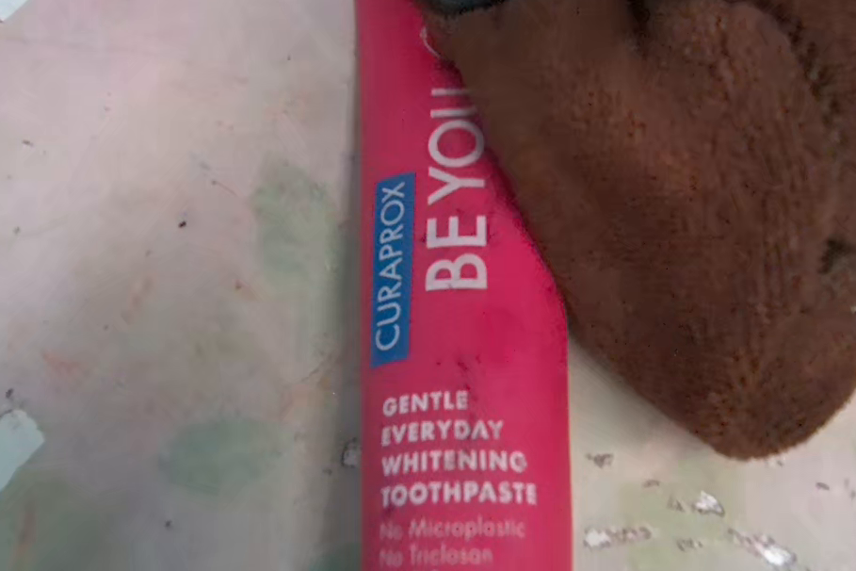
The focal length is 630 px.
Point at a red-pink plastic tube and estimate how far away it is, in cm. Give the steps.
Position in the image: (467, 383)
Opposite edges: (362, 397), (568, 395)
Size in pixels = √((568 − 362)² + (397 − 395)²) = 206 px
True size ≈ 3.2 cm
Depth = focal length × true size ÷ size in pixels = 630 × 3.2 ÷ 206 = 9.8 cm
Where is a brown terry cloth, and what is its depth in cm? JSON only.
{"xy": [760, 138], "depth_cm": 8.6}
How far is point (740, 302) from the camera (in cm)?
8.6
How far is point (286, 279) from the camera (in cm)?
11.8
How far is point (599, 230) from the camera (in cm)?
9.5
